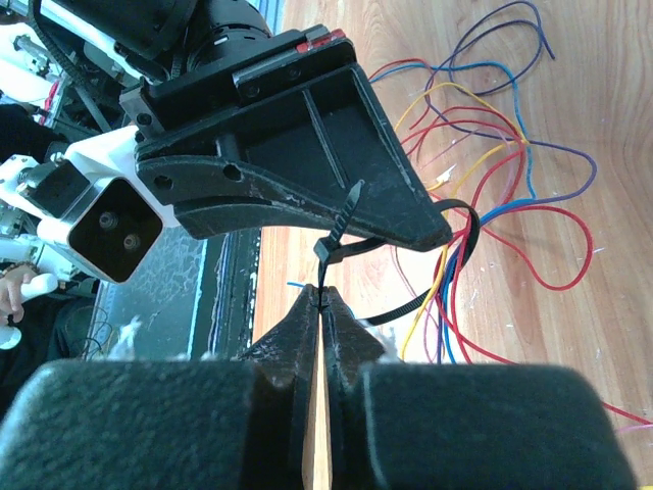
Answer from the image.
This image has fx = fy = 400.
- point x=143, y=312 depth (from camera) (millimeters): 631
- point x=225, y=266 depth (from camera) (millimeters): 491
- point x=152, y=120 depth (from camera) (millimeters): 154
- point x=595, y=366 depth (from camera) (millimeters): 200
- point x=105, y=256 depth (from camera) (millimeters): 185
